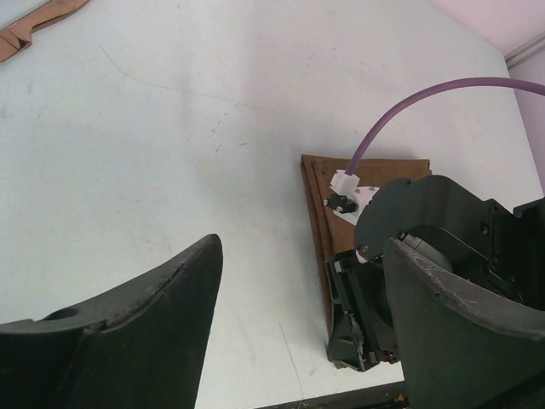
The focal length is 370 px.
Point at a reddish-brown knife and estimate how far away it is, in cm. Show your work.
Position in the image: (10, 40)
Edges: (5, 28), (19, 51)
Apparent size = sqrt((19 - 5)^2 + (51 - 28)^2) = 27 px
True size: about 2.1 cm
Depth = focal length * true size / apparent size = 370 * 2.1 / 27 = 28.8 cm
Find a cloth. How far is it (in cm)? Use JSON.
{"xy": [376, 170], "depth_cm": 49.5}
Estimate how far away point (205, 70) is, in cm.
40.0
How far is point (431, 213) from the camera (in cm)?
19.0
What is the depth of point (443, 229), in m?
0.185
